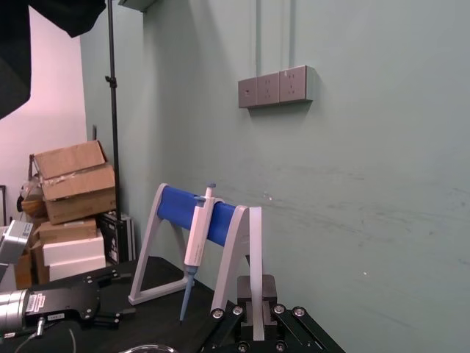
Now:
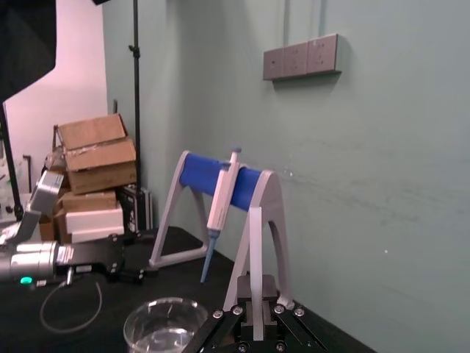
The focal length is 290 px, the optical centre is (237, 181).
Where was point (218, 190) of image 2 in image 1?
[194, 226]
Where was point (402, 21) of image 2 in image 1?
[364, 55]
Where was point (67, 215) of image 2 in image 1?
[45, 246]
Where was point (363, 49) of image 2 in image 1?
[330, 79]
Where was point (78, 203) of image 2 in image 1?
[57, 233]
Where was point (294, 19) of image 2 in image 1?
[265, 50]
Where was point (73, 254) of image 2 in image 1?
[45, 302]
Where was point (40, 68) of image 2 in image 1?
[14, 101]
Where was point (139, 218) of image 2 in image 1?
[120, 247]
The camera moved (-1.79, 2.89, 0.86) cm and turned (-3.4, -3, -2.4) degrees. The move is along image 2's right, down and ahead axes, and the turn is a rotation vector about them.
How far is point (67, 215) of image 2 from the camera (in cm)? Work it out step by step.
In image 1: (45, 246)
Lens distortion: small
Without the rotation = (45, 246) rotated by (3.4, 3, 2.4) degrees = (66, 219)
Shift in y = 219 - 215 = 4 px, too small to triangulate
Depth by eye ~ 163.1 cm
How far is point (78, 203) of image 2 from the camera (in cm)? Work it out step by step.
In image 1: (57, 233)
Lens distortion: small
Without the rotation = (57, 233) rotated by (3.4, 3, 2.4) degrees = (77, 207)
Shift in y = 207 - 203 = 4 px, too small to triangulate
Depth by eye ~ 168.6 cm
